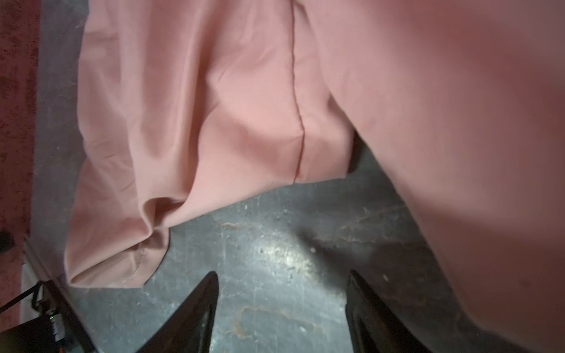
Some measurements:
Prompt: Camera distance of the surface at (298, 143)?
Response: about 101 mm

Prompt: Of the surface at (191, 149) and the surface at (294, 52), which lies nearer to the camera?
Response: the surface at (294, 52)

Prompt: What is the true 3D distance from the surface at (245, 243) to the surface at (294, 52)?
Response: about 115 mm

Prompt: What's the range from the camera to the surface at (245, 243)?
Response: about 141 mm

